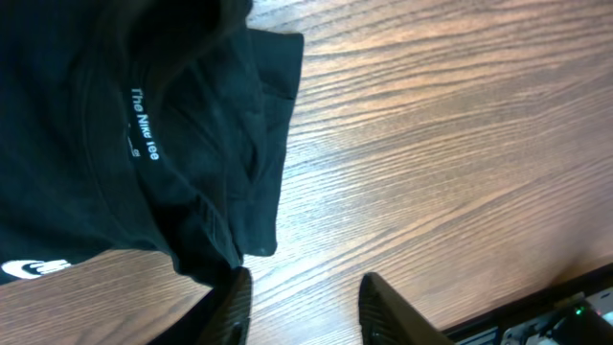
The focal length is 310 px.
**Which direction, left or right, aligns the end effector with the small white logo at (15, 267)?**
left

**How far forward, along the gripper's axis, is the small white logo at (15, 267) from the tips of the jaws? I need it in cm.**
Approximately 5.7 cm.

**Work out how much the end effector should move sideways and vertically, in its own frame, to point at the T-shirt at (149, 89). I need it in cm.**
The alignment correction needed for the T-shirt at (149, 89) in the end effector's frame is 7.8 cm to the left and 4.2 cm up.

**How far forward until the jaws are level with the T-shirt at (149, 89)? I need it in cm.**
Something like 8.5 cm.

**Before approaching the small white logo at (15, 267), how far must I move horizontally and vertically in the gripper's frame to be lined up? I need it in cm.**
Shift 15.7 cm to the left and 4.8 cm down.

